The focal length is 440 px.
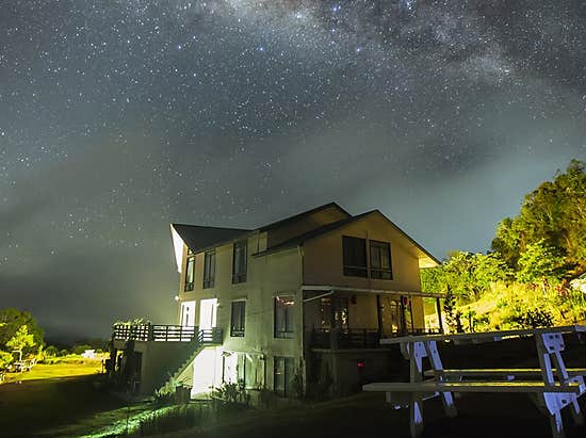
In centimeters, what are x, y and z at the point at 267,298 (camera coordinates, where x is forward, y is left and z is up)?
(2351, 136, -425)

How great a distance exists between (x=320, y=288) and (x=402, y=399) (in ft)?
48.0

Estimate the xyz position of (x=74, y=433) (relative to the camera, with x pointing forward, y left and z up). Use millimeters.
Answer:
(16842, 8338, -8138)

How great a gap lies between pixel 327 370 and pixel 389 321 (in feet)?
21.9

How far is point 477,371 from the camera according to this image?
20.1 feet

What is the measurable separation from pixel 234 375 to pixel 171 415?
999cm

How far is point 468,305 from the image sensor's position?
3788 cm

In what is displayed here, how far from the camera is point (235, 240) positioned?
26756 millimetres

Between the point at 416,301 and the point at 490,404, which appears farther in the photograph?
the point at 416,301

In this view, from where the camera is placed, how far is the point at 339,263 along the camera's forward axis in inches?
907

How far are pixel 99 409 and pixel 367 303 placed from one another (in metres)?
14.9

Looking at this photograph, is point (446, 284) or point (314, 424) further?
point (446, 284)

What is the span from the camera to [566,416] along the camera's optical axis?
6150mm

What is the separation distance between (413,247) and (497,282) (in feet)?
43.7

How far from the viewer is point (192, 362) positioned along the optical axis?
26.4 m

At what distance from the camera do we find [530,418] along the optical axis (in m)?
6.44

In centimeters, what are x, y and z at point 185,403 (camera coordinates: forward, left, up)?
(2179, 527, -902)

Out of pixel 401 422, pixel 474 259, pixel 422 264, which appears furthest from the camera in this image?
pixel 474 259

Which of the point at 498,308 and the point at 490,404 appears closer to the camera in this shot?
the point at 490,404

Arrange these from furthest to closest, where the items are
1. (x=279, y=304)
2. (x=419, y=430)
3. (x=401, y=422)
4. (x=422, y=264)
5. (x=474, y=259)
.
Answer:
(x=474, y=259)
(x=422, y=264)
(x=279, y=304)
(x=401, y=422)
(x=419, y=430)

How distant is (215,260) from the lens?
2924 cm

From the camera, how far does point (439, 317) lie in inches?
957

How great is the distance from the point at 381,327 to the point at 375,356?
4.18m
